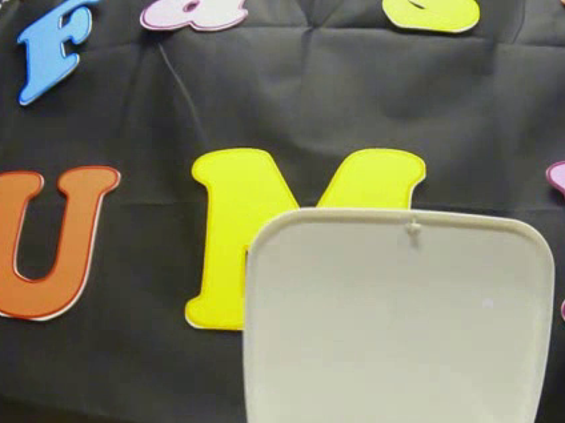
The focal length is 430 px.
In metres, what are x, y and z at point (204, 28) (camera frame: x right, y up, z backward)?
(-0.155, 0.385, -0.709)

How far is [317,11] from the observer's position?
0.707 m

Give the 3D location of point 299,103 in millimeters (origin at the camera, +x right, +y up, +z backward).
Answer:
(20, 192, -642)

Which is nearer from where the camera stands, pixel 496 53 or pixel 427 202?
pixel 427 202

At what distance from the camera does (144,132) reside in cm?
65.4

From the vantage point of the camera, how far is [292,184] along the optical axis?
59.7 centimetres

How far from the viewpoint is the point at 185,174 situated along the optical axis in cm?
62.0

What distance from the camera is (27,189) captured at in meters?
0.642

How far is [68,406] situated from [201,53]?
668mm

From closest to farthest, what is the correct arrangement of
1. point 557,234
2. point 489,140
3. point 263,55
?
1. point 557,234
2. point 489,140
3. point 263,55

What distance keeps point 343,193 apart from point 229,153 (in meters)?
0.179

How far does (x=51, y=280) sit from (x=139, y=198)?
198 mm

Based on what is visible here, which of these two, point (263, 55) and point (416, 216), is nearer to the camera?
point (416, 216)

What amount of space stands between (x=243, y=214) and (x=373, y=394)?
405 mm

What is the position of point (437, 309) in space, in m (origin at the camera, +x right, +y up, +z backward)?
(0.085, -0.060, -0.215)

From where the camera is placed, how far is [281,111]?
0.639m

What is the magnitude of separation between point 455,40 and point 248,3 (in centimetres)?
38.5

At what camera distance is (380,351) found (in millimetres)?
215

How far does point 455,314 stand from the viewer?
214 mm

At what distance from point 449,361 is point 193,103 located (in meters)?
0.588

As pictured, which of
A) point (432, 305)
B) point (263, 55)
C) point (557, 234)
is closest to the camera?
point (432, 305)

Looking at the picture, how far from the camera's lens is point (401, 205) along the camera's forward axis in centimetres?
56.6
